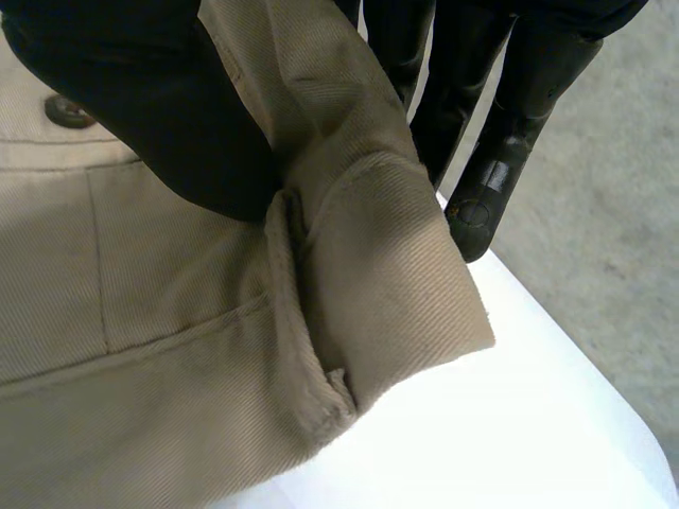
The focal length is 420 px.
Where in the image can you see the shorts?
[383, 266]

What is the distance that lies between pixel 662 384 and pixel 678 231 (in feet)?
0.73

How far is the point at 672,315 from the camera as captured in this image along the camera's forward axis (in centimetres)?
56.1

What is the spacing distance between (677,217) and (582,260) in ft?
0.39

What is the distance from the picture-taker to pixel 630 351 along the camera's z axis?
59.5 cm

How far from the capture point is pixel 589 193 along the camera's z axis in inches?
22.46

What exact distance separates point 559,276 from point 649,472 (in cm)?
26.2

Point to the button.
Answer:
(66,109)

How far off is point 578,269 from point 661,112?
0.22 meters

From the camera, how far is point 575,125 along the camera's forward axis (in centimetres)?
55.8

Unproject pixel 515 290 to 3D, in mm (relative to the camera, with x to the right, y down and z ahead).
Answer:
(260, 57, 605)

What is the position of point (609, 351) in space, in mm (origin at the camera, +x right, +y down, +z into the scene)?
(402, 148, 608)

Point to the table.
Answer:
(509, 424)

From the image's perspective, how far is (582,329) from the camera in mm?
617

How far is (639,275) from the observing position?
567mm

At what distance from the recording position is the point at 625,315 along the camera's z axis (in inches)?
23.09

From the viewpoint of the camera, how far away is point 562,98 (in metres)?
0.56
